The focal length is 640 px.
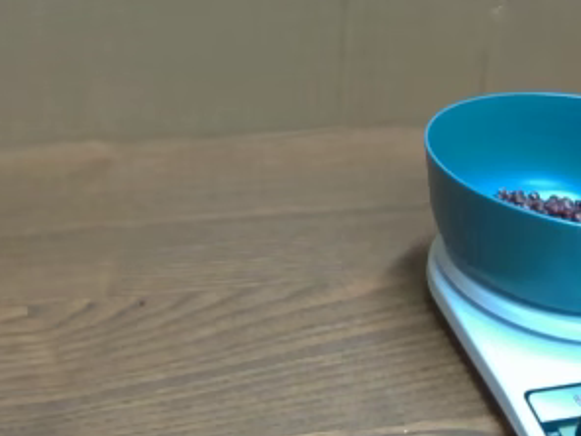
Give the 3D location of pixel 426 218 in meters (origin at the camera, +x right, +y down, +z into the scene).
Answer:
(0.102, 0.001, 0.479)

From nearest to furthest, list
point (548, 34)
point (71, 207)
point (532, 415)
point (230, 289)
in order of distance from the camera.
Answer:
1. point (532, 415)
2. point (230, 289)
3. point (71, 207)
4. point (548, 34)

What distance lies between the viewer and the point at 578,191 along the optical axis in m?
0.415

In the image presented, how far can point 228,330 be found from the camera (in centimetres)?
36.8

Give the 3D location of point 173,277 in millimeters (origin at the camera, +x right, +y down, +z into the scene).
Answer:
(-76, 39, 411)

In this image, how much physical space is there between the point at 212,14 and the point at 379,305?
314mm

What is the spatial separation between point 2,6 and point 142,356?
0.352 metres

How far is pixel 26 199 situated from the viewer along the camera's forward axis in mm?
499

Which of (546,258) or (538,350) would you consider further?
(538,350)

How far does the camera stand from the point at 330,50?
1.948 feet

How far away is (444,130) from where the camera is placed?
1.245 feet

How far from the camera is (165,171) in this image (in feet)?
1.775

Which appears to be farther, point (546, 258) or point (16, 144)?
point (16, 144)

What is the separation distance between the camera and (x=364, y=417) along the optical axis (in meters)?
0.313

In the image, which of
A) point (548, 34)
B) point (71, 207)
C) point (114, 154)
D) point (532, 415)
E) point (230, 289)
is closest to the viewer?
point (532, 415)

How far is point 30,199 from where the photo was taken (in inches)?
19.63

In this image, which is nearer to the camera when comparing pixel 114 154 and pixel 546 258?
pixel 546 258

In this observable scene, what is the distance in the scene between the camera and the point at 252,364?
1.129 ft

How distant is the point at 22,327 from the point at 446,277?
9.75 inches

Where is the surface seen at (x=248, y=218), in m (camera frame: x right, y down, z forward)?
(-0.032, 0.001, 0.477)

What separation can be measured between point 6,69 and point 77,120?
74 mm

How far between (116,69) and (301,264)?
27.5 cm

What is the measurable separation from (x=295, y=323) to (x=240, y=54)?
301mm
